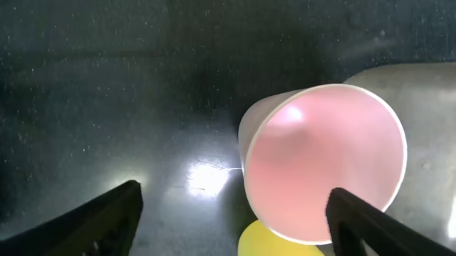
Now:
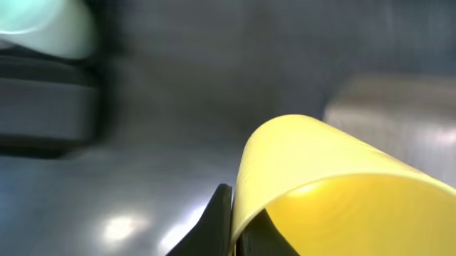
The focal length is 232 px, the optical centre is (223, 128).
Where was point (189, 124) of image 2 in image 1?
[82, 171]
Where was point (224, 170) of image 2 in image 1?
[150, 222]
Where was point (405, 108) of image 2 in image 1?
[406, 83]
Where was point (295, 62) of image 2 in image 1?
[234, 38]
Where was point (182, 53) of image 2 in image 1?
[35, 57]
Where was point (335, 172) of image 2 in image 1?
moved
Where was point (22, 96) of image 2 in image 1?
out of view
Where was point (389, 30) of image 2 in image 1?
out of view
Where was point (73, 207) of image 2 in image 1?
out of view
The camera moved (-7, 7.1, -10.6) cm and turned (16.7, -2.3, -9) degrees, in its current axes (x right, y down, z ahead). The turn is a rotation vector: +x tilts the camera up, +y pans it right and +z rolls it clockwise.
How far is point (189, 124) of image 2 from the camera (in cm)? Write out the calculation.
Match in image 1: (82, 171)
Lens distortion: small
Without the rotation = (82, 171) rotated by (-16.7, 2.3, 9) degrees = (72, 220)
Disparity in x = 72 - 189 = -117 px
Pixels from centre = 72 - 223 = -151 px
Depth = (focal length * move right - pixels from centre * move ahead) / disparity = (232 * (-7) - (-151) * (-10.6)) / (-117) = (-1624 - 1600.6) / (-117) = -3224.6 / (-117) = 27.6 cm
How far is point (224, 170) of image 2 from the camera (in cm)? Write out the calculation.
Match in image 1: (150, 222)
Lens distortion: small
Without the rotation = (150, 222) rotated by (-16.7, 2.3, 9) degrees = (126, 296)
Disparity in y = 296 - 170 = 126 px
Pixels from centre = 296 - 128 = 168 px
Depth = (focal length * move down - pixels from centre * move ahead) / disparity = (232 * 7.1 - 168 * (-10.6)) / 126 = (1647.2 - (-1780.8)) / 126 = 3428 / 126 = 27.2 cm
